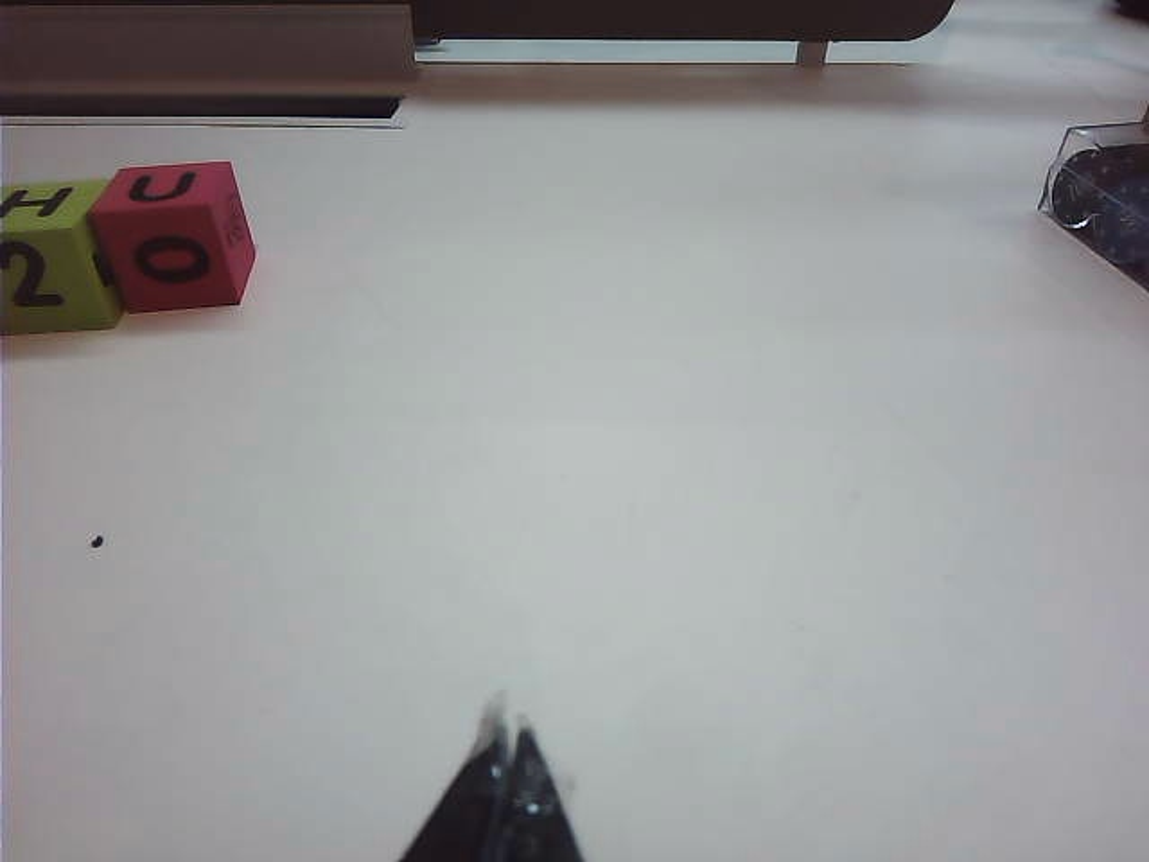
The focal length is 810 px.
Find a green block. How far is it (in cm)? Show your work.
Position in the image: (54, 261)
Opposite edges: (52, 181), (61, 330)
Apparent size = √((61 - 52)² + (330 - 181)²) = 149 px
Real size ≈ 6.8 cm
Distance = focal length × real size / apparent size = 810 × 6.8 / 149 = 37.0 cm
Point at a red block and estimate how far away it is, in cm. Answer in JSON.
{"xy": [173, 236], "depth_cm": 36.1}
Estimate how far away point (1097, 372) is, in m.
0.340
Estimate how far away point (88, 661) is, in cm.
23.3
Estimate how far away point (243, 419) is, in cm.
32.0
